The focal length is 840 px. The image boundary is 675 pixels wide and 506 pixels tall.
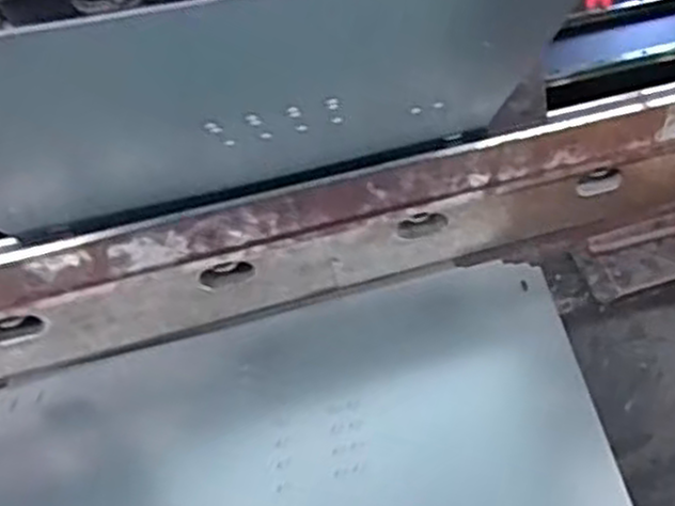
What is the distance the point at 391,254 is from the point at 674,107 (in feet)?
1.12

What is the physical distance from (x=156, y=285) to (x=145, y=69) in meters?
0.21

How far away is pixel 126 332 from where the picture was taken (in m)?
0.92

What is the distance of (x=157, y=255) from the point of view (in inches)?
33.82

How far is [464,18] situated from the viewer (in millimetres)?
808

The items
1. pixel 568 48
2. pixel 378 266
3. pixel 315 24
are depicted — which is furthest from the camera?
pixel 568 48

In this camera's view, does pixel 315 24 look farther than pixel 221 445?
No

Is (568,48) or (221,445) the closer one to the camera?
(221,445)

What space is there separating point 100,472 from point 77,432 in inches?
2.04

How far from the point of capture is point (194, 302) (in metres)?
0.90

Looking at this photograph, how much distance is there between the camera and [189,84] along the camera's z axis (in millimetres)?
823

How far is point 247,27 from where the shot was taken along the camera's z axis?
806 millimetres

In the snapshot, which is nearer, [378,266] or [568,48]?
[378,266]

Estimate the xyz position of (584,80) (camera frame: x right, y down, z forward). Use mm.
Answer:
(326, -231, 1074)

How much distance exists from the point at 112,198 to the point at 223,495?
352mm

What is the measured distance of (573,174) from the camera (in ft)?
2.81

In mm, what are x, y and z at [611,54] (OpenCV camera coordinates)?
(376, -277, 1111)

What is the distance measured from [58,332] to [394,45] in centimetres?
43.1

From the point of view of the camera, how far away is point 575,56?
3.673ft

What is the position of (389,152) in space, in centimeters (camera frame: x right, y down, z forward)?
(5.5, -10.1, 85.4)

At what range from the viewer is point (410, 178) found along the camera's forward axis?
2.760ft

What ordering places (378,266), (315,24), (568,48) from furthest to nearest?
(568,48) > (378,266) > (315,24)

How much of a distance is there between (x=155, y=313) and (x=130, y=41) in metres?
0.27
